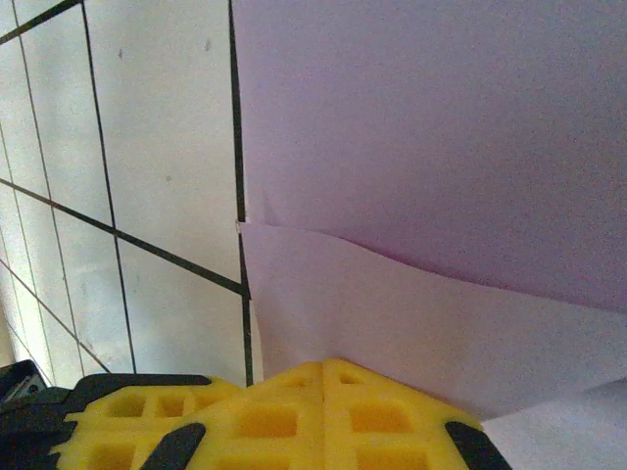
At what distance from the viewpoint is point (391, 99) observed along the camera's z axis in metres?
0.075

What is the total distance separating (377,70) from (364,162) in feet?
0.060

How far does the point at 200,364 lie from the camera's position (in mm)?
154

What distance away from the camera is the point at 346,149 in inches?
3.33

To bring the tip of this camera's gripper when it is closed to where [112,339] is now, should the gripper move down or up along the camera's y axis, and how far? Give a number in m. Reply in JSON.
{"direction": "down", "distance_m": 0.024}

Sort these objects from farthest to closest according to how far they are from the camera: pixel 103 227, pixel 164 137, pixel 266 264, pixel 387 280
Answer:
pixel 103 227
pixel 164 137
pixel 266 264
pixel 387 280

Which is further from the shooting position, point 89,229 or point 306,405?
point 89,229

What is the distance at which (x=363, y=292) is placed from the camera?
0.090 metres

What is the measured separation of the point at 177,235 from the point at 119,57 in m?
0.072

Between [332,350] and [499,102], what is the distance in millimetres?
67

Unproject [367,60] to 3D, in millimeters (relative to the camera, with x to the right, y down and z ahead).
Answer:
(11, -36, 77)

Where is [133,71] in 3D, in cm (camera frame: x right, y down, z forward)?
(-6.6, -6.2, 14.1)

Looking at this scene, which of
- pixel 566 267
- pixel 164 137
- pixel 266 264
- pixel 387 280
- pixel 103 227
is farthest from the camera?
pixel 103 227

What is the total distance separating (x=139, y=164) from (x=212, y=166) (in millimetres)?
51

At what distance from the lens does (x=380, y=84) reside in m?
0.076

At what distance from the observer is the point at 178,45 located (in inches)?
4.67

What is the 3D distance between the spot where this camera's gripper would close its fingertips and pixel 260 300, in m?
0.034

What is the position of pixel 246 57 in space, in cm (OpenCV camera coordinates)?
(-1.7, -4.7, 10.0)

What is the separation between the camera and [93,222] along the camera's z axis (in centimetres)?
20.3

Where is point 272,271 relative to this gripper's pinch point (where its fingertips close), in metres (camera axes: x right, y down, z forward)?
(-0.014, -0.025, 0.017)

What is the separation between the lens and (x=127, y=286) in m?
0.188

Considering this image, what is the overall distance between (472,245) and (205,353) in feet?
0.374

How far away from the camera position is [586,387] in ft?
0.205

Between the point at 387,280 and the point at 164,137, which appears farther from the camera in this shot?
the point at 164,137

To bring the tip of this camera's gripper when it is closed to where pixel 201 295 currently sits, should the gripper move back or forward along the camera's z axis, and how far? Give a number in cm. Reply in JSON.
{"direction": "forward", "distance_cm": 4.8}

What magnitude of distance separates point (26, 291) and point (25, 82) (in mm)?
223

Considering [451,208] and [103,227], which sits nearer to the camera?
[451,208]
